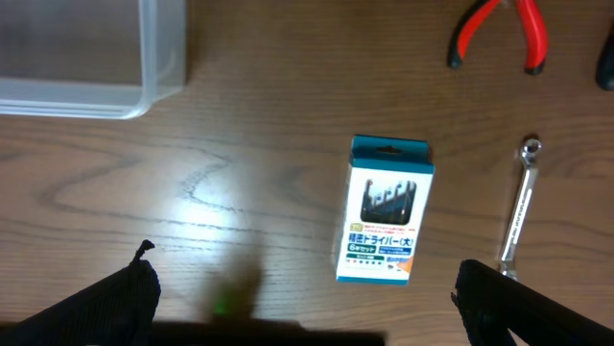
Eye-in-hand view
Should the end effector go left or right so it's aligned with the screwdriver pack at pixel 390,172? right
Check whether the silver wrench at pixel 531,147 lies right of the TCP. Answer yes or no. yes
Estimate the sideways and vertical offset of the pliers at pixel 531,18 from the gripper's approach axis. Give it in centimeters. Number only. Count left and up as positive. -19, 8
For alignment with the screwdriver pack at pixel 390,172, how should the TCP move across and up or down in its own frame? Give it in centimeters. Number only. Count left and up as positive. -8, -5
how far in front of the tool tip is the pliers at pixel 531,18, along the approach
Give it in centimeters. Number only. 22
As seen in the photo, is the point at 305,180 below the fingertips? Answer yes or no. no
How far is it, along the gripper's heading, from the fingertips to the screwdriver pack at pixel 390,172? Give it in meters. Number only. 0.19
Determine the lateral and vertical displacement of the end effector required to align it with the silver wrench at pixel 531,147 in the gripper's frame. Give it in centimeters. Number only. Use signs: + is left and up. -22, -3
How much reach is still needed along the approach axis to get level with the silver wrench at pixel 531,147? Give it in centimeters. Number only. 22
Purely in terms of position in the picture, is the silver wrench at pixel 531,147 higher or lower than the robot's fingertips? higher
